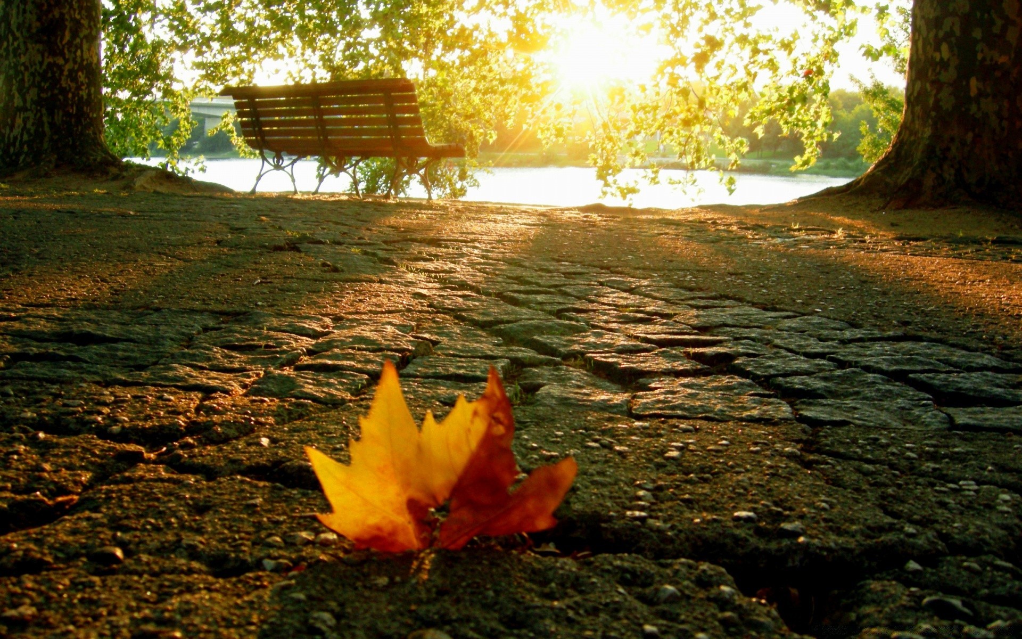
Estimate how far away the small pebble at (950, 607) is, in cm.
49.6
